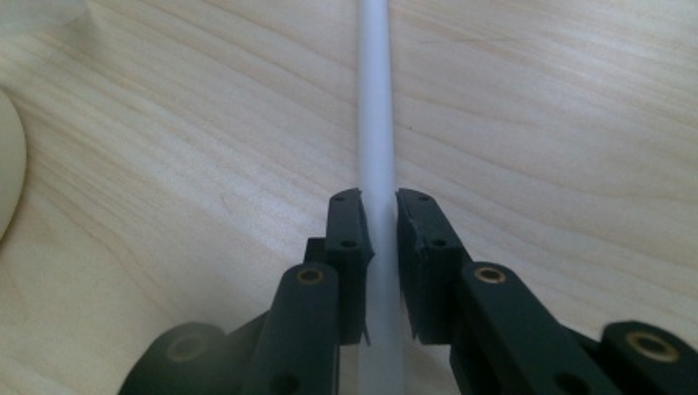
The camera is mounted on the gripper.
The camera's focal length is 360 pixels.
Q1. Determine the distance from the white rod located at x=377, y=124 to point x=493, y=288. Measure in metres.
A1. 0.070 metres

Q2. Determine the distance from point x=94, y=201 to point x=91, y=239. Measure in metres.
A2. 0.014 metres

Q3. Determine the distance from point x=616, y=61 to point x=473, y=65. Measure in metres.
A3. 0.058 metres

Q4. Determine the distance from point x=66, y=130 to point x=448, y=193. Measure in metres.
A4. 0.141 metres

